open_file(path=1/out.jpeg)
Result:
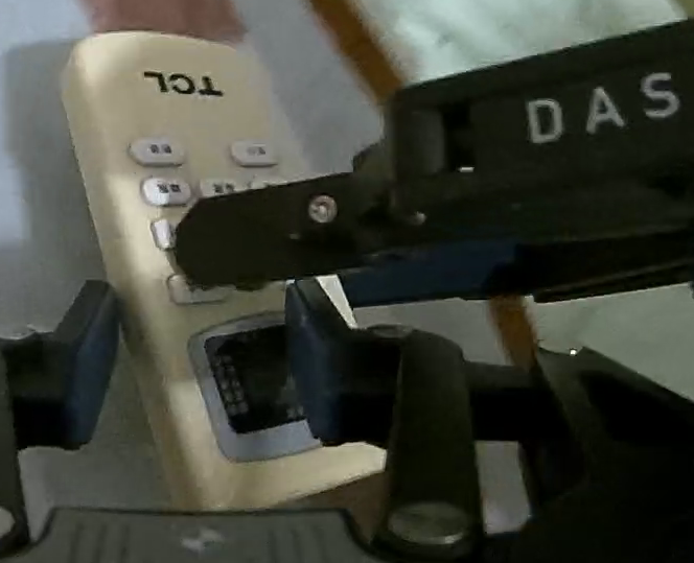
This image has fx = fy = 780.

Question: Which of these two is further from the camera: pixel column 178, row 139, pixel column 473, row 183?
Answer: pixel column 178, row 139

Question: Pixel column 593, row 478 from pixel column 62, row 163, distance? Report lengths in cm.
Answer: 18.0 cm

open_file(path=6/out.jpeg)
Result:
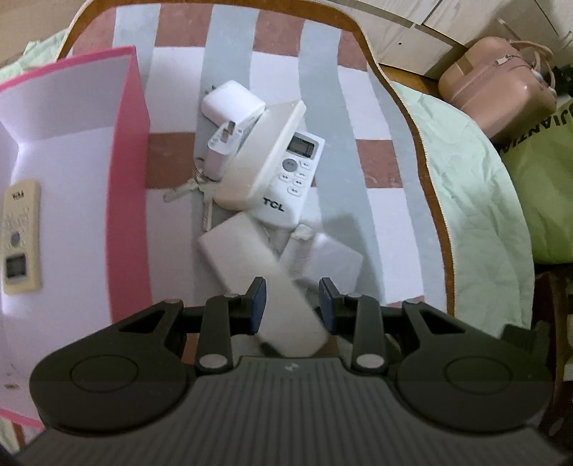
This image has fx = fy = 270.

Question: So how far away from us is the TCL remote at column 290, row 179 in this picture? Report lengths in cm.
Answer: 27.2 cm

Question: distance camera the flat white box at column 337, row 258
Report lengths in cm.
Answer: 24.8 cm

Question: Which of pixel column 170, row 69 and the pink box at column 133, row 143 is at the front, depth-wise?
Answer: the pink box at column 133, row 143

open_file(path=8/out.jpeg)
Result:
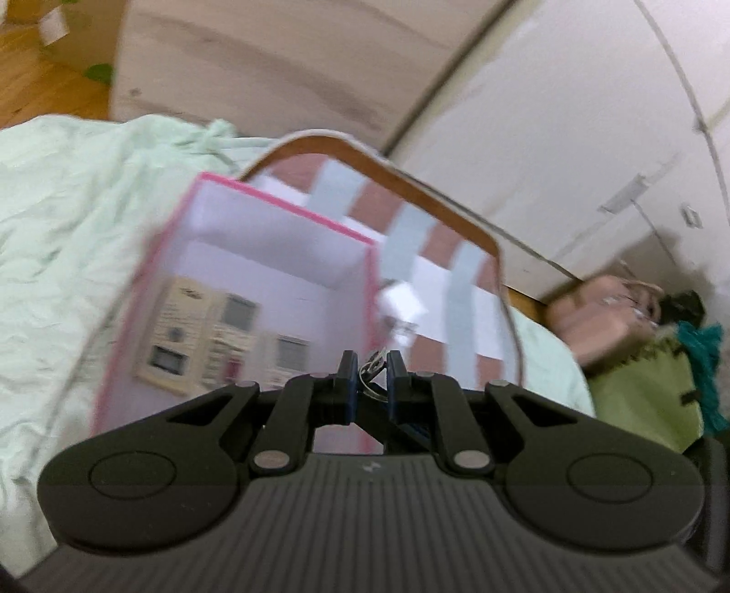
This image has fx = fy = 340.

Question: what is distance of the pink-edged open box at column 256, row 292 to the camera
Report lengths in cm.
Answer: 38.9 cm

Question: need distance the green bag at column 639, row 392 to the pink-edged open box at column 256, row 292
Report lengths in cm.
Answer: 70.7 cm

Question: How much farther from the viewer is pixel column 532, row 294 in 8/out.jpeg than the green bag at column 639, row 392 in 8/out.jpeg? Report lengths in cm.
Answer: 26.0 cm

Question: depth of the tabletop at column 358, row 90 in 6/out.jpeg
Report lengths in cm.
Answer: 35.9 cm

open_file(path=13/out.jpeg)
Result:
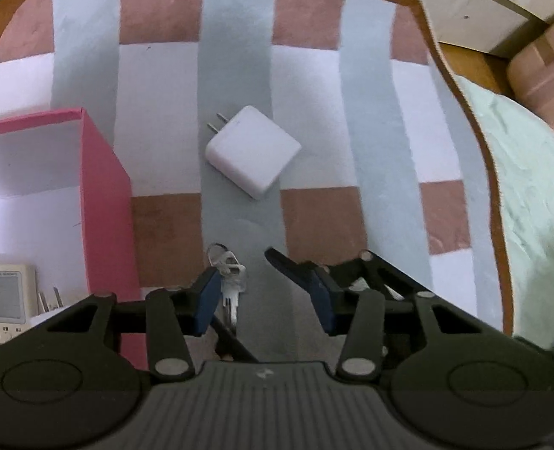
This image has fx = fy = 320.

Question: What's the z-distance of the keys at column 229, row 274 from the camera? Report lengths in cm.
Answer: 23.3 cm

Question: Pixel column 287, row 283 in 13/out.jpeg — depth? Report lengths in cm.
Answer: 24.4 cm

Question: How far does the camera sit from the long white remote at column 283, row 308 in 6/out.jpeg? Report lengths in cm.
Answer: 21.7 cm

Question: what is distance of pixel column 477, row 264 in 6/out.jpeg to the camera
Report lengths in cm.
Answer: 33.0 cm

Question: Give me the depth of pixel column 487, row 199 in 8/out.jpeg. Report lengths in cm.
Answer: 50.7 cm

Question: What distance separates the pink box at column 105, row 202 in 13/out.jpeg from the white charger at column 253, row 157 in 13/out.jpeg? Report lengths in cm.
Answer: 11.2 cm

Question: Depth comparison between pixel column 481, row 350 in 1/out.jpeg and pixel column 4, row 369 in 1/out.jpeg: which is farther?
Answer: pixel column 481, row 350 in 1/out.jpeg

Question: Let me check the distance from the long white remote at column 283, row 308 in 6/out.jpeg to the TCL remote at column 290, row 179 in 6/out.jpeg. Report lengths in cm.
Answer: 12.8 cm

